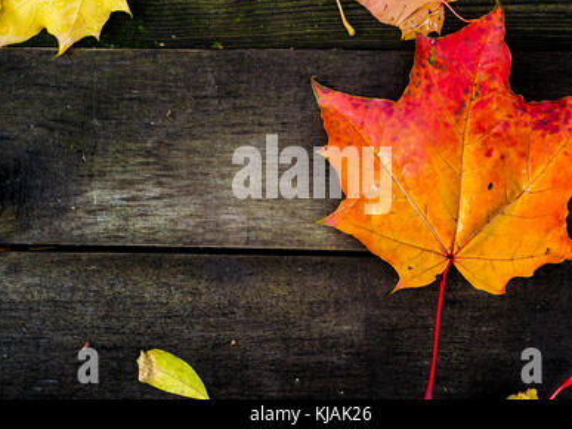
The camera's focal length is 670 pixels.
the orange red maple leaf @ <464, 164> z-depth: 30.5 centimeters
the spot at pixel <525, 338> distance from the leaf stem @ <436, 335>: 4.7 centimeters
the leaf stem @ <436, 335> z-depth: 33.1 centimeters
the small leaf fragment @ <170, 375> range from camera: 34.3 centimeters
the spot at pixel <525, 338> camera distance: 33.8 centimeters
